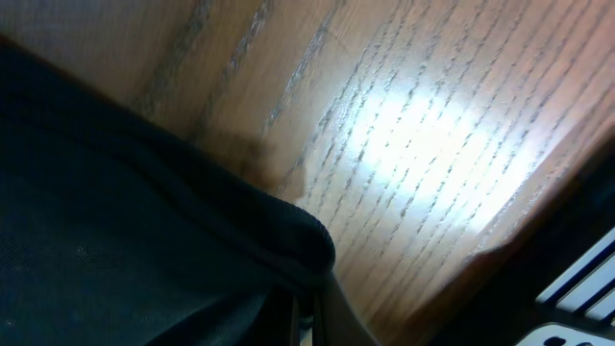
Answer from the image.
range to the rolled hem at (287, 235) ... 120 mm
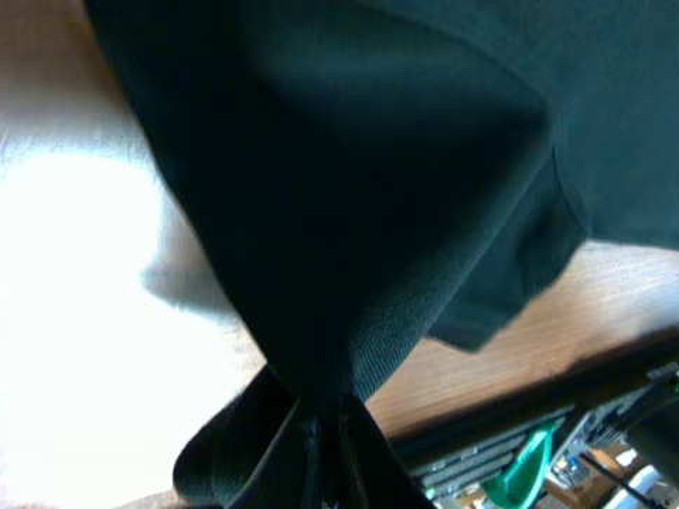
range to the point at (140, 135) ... 101 mm
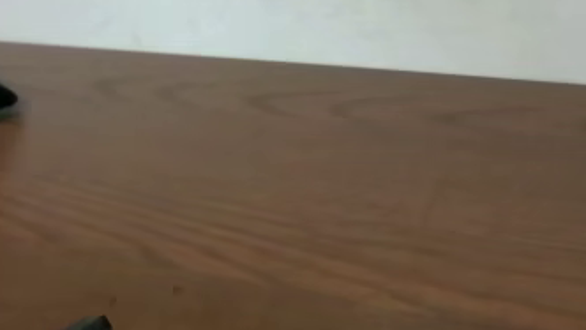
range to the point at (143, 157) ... 524 mm
